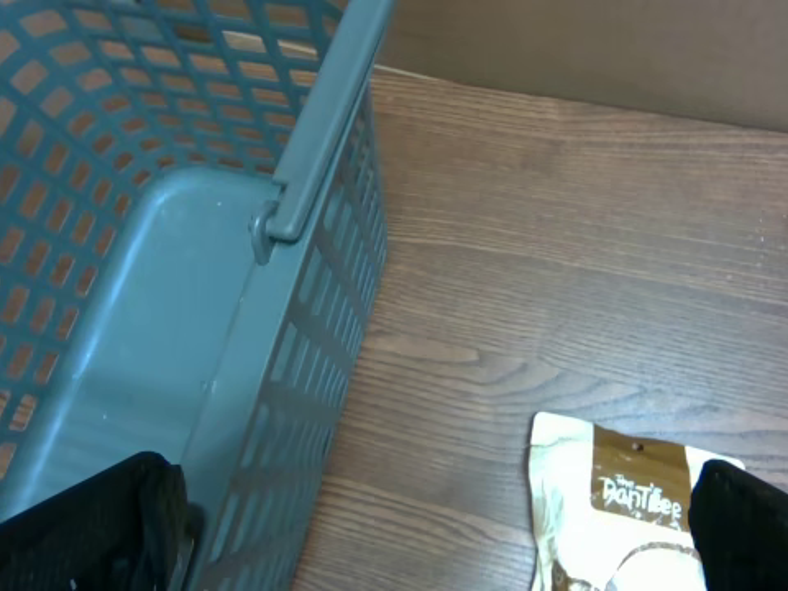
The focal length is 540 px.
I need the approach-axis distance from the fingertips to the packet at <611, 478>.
Roughly 8.1 in.

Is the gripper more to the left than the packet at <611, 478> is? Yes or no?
Yes.

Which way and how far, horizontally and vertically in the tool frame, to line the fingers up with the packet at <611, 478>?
Right 5.0 in, down 8.0 in.

